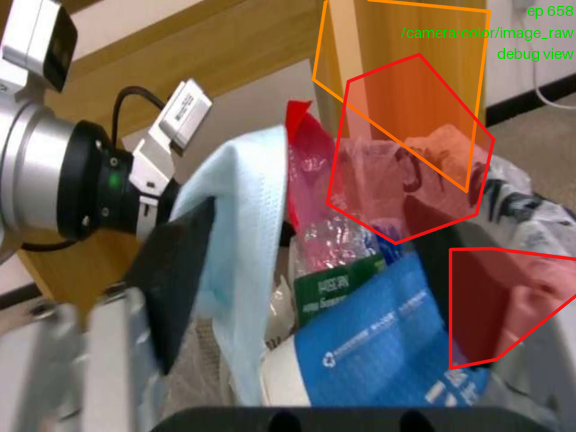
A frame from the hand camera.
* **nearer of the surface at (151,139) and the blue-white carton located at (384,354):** the blue-white carton located at (384,354)
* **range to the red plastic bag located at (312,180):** 275 millimeters
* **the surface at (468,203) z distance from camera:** 203 millimeters
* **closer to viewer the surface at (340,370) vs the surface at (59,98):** the surface at (340,370)
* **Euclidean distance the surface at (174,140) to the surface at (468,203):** 229 millimeters
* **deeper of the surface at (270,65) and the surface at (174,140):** the surface at (270,65)
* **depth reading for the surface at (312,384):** 161 millimeters
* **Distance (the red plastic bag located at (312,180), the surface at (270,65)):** 161 millimeters
